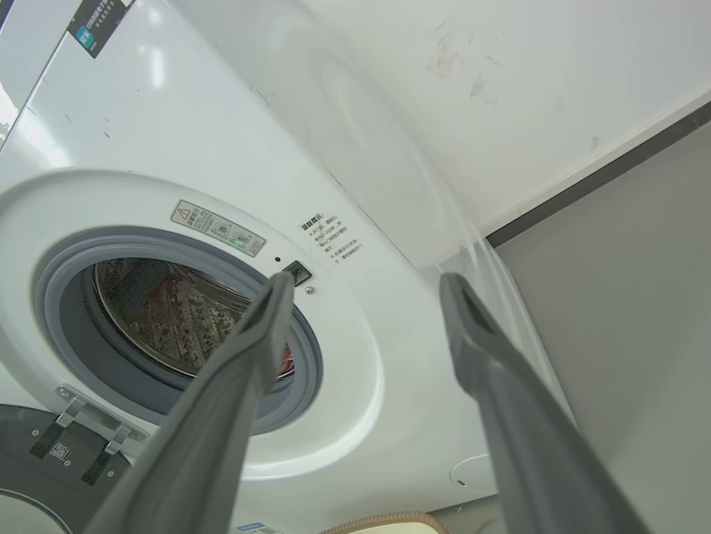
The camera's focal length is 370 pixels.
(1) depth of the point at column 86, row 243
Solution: 35.9 cm.
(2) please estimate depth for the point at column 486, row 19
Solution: 71.1 cm.
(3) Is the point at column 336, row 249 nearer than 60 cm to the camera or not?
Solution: Yep.
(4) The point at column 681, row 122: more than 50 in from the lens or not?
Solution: Nope.
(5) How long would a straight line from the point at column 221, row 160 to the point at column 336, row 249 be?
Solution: 11.3 cm.
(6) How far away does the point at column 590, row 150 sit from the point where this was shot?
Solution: 82.1 cm.
